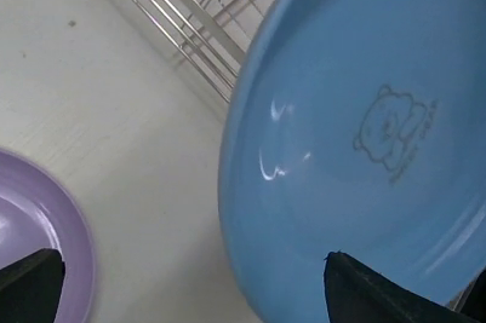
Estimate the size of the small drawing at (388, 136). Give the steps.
Actual size ≈ 3.4 cm
Edges: (374, 161), (411, 96)
Apparent size = √((411 − 374)² + (161 − 96)²) = 75 px
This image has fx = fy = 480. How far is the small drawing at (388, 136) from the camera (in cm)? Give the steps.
Depth = focal length × actual size ÷ apparent size = 480 × 3.4 ÷ 75 = 21.8 cm
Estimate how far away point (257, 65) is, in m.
0.160
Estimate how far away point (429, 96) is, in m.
0.222
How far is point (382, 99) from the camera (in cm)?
21.0
